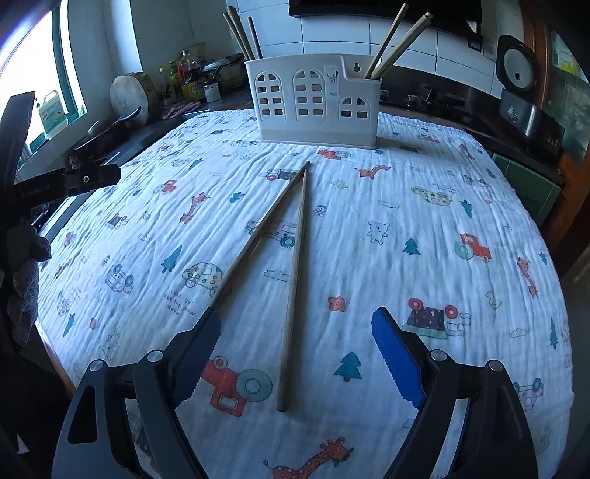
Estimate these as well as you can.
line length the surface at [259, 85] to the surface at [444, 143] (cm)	33.9
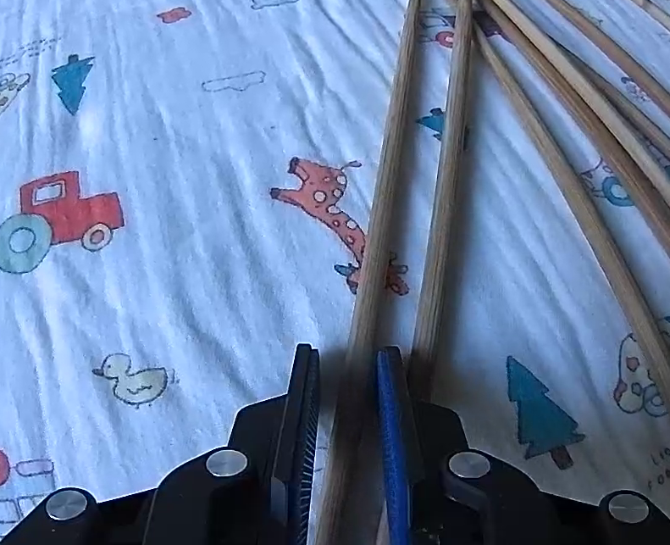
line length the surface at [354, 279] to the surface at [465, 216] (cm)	3.9
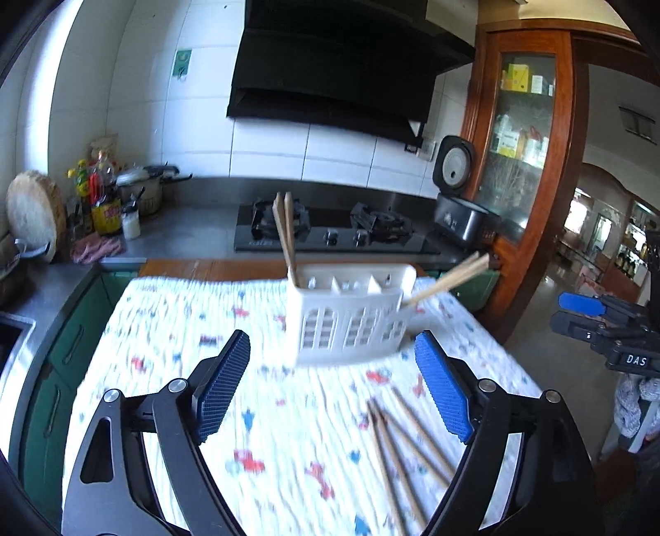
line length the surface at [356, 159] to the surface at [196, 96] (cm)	79.3
